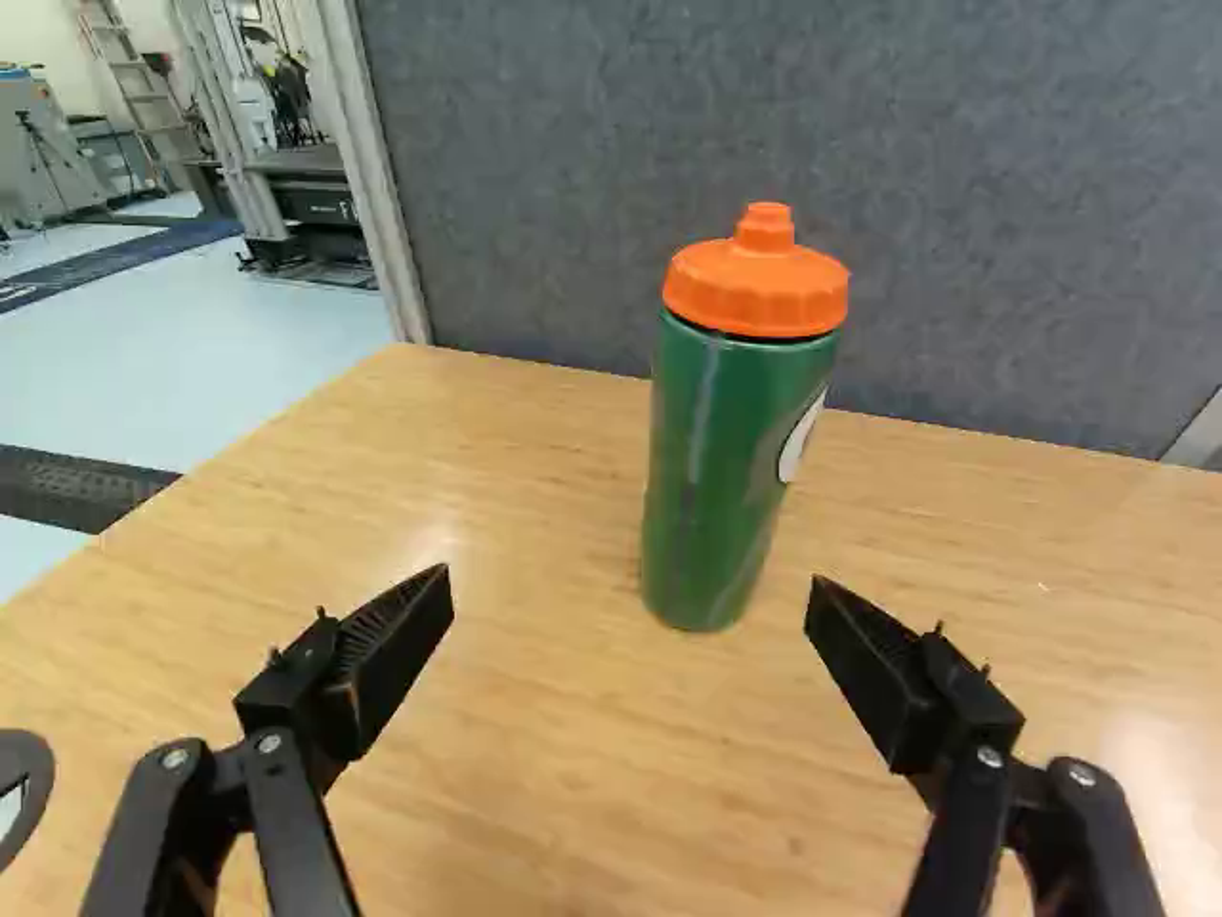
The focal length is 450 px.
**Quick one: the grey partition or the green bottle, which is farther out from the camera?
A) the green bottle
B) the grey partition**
B

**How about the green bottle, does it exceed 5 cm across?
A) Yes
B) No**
A

